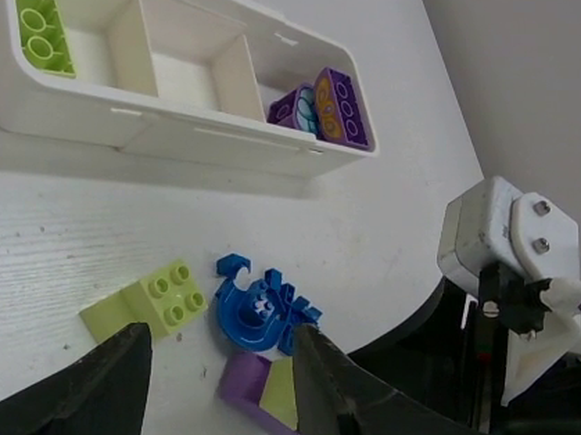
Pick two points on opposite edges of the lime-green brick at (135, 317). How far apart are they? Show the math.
True span ≈ 5.9 cm
Opposite edges: (96, 339), (196, 285)
Span in pixels = √((196 − 96)² + (339 − 285)²) = 114 px
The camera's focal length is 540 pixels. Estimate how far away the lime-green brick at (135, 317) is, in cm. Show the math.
Distance = focal length × true span / span in pixels = 540 × 5.9 / 114 = 27.9 cm
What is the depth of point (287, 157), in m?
0.384
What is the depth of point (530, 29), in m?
0.710
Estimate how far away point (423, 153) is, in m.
0.625
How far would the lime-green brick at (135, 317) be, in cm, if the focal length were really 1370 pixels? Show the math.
Distance = focal length × true span / span in pixels = 1370 × 5.9 / 114 = 70.9 cm
